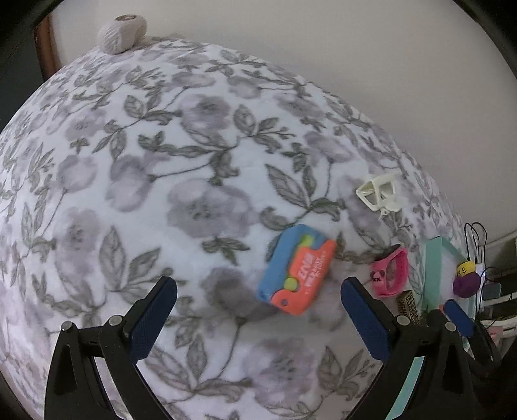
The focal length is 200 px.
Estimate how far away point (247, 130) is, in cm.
19.8
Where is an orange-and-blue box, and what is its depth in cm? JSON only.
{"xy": [297, 270], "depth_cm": 14.0}
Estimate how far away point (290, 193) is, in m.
0.183
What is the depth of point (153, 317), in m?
0.078
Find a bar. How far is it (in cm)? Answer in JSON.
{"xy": [408, 307], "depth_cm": 16.3}
